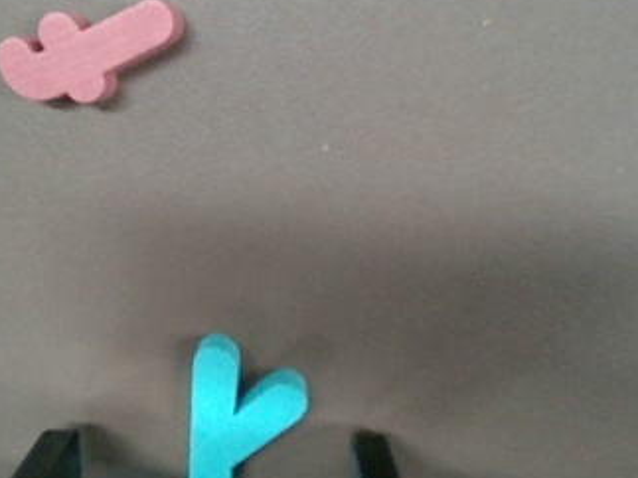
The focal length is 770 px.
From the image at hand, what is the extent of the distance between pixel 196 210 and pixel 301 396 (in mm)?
41

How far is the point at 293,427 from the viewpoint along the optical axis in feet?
0.519

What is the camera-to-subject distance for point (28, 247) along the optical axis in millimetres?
151

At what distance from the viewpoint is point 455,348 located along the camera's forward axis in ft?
0.505

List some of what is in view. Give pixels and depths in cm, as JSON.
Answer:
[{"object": "pink letter", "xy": [89, 50], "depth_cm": 13.3}]

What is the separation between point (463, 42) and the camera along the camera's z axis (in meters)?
0.141

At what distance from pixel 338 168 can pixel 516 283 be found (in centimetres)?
4.1

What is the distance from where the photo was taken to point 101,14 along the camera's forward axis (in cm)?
14.0

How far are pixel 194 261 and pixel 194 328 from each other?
0.046ft

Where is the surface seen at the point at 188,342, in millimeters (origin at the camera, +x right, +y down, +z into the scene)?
(-26, 21, 155)

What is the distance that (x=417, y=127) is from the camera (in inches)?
5.69

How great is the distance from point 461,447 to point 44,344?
8.7 centimetres

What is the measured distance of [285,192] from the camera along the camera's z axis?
0.484 ft

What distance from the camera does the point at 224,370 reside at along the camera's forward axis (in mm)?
147

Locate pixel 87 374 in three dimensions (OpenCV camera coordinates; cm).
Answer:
(-4.8, 2.8, 15.6)
